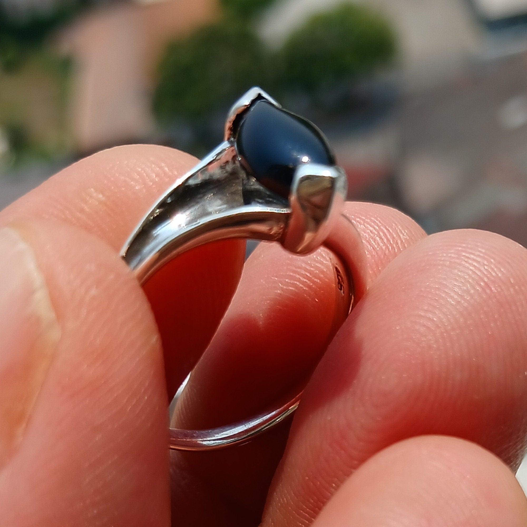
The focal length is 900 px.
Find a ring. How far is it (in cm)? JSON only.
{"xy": [252, 206], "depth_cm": 6.0}
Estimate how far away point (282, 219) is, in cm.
6.0
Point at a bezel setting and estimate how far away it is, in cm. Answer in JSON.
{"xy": [304, 188], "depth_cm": 5.7}
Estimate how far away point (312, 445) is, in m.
0.07
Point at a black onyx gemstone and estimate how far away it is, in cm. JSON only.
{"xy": [278, 145], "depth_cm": 6.0}
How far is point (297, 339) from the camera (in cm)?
7.7
